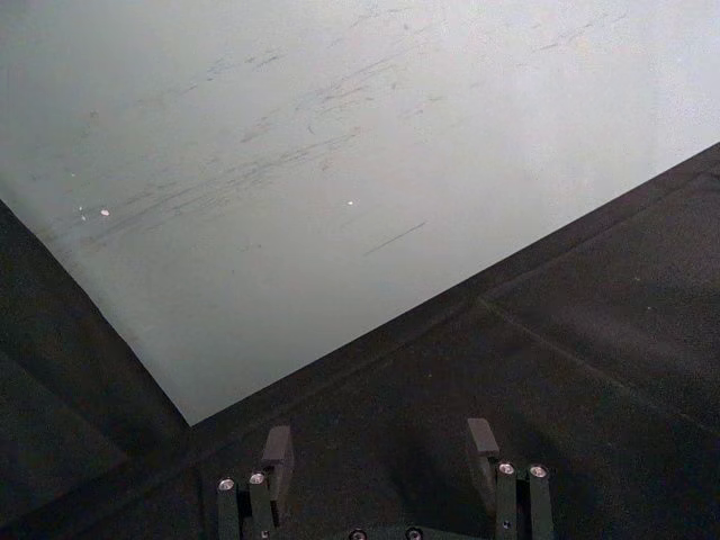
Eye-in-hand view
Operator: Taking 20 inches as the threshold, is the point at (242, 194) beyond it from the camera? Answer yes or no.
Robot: yes
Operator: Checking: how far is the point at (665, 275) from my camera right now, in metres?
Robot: 0.364
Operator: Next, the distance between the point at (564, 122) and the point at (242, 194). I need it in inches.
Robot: 22.9
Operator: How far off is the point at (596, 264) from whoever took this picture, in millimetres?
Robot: 402
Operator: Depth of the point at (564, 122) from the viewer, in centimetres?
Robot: 79.8
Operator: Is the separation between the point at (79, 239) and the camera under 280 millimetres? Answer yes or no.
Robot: no
